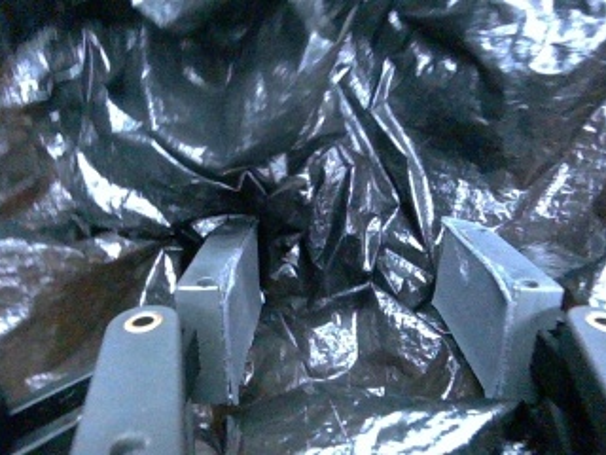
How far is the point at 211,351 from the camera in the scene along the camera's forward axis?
0.077 m

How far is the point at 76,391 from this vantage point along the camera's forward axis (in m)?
0.068

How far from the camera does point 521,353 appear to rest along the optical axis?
0.247ft

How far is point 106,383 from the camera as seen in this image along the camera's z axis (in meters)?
0.056

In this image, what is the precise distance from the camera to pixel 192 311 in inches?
2.97

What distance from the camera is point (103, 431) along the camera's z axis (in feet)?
0.160
